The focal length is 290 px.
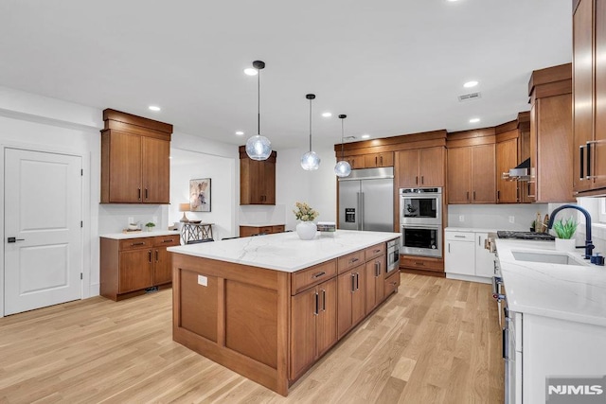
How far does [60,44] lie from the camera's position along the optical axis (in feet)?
7.84

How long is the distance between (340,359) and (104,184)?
3.83 m

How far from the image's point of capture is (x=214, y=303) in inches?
94.0

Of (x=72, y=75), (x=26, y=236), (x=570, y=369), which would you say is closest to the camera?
(x=570, y=369)

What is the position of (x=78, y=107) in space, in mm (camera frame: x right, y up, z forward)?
(-2915, 1228, 3807)

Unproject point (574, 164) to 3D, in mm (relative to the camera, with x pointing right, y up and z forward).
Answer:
(1484, 207, 1606)

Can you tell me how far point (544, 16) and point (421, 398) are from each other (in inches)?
107

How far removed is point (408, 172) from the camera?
537 cm

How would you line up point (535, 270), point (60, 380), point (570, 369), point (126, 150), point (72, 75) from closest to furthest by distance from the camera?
point (570, 369) → point (535, 270) → point (60, 380) → point (72, 75) → point (126, 150)

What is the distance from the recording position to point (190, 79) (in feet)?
9.92

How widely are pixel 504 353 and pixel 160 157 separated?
4738mm

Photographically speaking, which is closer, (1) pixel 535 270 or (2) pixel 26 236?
(1) pixel 535 270

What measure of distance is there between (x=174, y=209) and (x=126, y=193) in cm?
474

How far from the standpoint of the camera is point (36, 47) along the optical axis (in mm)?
2432

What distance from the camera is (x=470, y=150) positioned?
505cm

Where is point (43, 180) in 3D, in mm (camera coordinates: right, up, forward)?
(-3262, 273, 3686)

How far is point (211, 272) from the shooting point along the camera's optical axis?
2391 millimetres

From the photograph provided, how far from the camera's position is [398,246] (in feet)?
13.7

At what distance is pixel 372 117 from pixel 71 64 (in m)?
3.56

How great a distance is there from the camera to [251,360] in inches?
85.3

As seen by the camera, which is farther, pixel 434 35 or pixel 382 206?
pixel 382 206

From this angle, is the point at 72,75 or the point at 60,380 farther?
the point at 72,75

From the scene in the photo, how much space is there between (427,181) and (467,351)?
3238 millimetres
